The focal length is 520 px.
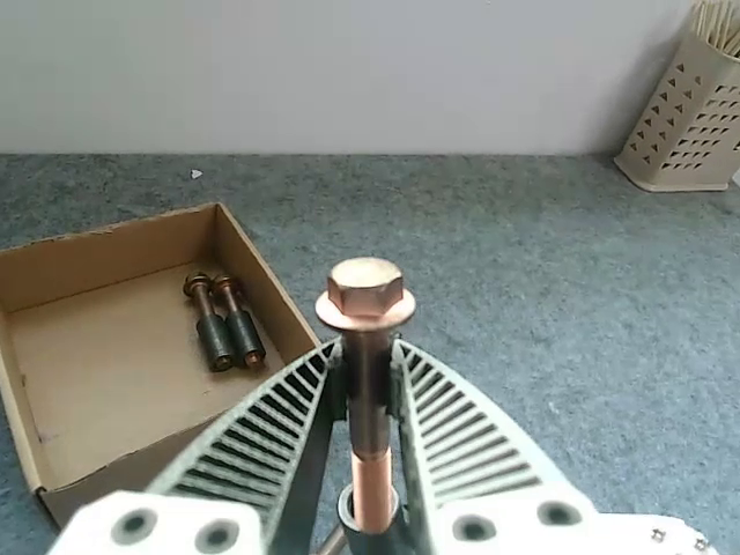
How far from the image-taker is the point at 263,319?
0.36m

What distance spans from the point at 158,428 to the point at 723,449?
0.39 metres

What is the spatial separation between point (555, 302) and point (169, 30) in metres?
0.38

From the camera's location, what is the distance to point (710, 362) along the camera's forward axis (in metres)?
0.44

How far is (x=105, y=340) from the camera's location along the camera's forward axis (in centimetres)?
32.7

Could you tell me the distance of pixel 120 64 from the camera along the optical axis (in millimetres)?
412

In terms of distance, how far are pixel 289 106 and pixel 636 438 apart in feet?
1.29

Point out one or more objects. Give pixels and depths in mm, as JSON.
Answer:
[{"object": "copper bolt", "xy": [364, 334], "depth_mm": 111}, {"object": "beige perforated holder", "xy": [689, 104], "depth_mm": 556}]

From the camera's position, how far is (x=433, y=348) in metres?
0.38

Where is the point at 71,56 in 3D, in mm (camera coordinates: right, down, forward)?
(-227, -167, 396)

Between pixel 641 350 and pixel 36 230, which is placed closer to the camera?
pixel 36 230

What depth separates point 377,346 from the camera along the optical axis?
0.11m

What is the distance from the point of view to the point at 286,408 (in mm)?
104

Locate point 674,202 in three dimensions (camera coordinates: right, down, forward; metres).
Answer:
(0.359, -0.087, 0.619)

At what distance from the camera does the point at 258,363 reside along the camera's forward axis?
33.3cm

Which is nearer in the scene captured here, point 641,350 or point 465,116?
point 641,350

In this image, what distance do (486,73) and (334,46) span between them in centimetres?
16.2

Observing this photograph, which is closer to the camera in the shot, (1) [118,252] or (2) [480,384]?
(1) [118,252]
